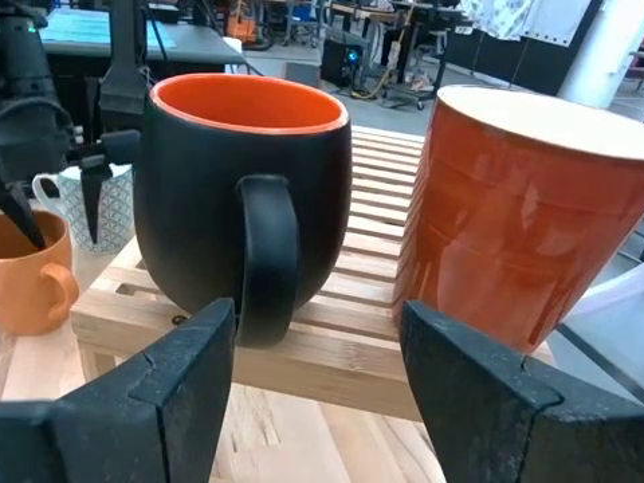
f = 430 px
After the dark mug at [242, 167] and the terracotta mug at [546, 172] trade places, the terracotta mug at [546, 172] ends up on which side of where it started in the image, right or left?
=> left
Cutting a strip off one side of this photo to lose the patterned pale mug at [114, 207] but keep the dark mug at [242, 167], which side should I cut, right or left?
=> left
From the camera's view, a person staring at the patterned pale mug at [114, 207] hears 'look at the handle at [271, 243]'. Which way do they turn, right or left?
=> right
If the terracotta mug at [546, 172] and the patterned pale mug at [114, 207] were slid sideways until both sat on one line of sight from the camera, which would be hidden behind the other, the terracotta mug at [546, 172] or the patterned pale mug at [114, 207]?
=> the patterned pale mug
Would a leftward swipe starting at the terracotta mug at [546, 172], as seen by the camera, head toward the handle?
=> yes
In a depth visualization where nearer surfaces are drawn brighter, which would appear brighter, the patterned pale mug at [114, 207] or the terracotta mug at [546, 172]?
=> the terracotta mug
